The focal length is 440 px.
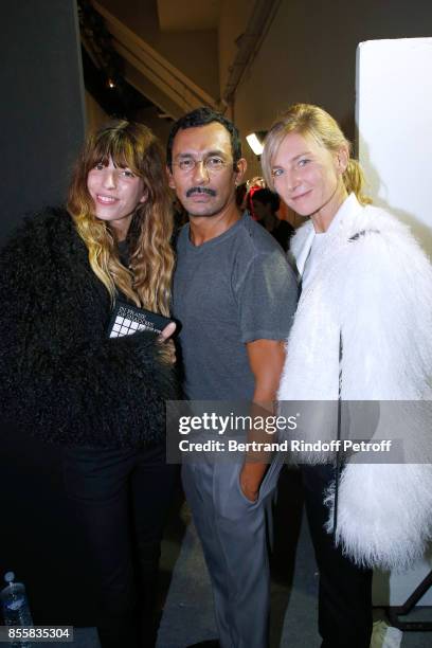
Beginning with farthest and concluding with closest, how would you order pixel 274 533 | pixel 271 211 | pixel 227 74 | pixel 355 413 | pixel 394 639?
pixel 227 74 > pixel 271 211 > pixel 274 533 > pixel 394 639 > pixel 355 413

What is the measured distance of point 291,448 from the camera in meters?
1.33

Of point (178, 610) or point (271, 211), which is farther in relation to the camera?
point (271, 211)

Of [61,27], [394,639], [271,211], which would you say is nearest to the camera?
[61,27]

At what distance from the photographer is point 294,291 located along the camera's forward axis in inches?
50.9

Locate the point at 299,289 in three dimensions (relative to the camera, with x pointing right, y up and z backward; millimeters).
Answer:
(263, 109, -1405)

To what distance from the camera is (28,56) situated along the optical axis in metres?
1.39

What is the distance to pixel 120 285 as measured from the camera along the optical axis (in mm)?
1323

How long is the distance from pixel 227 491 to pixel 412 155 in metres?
1.27

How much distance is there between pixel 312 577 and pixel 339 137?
6.12 ft

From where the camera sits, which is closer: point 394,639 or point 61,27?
point 61,27

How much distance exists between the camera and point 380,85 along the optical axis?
1462 millimetres

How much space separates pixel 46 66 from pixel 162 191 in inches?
20.6

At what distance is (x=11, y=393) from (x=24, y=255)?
0.37 metres

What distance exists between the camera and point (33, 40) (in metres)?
1.39

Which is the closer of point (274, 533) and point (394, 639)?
point (394, 639)

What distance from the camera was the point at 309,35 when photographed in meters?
3.17

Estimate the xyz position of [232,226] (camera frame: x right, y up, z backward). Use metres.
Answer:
(0.05, 0.30, -1.35)

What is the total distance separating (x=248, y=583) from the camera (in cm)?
136

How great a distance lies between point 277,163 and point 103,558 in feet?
4.31

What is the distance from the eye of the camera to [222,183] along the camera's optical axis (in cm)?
132

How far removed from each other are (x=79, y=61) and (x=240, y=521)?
1524 mm

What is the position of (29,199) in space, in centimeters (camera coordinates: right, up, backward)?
(-62, 41, -147)
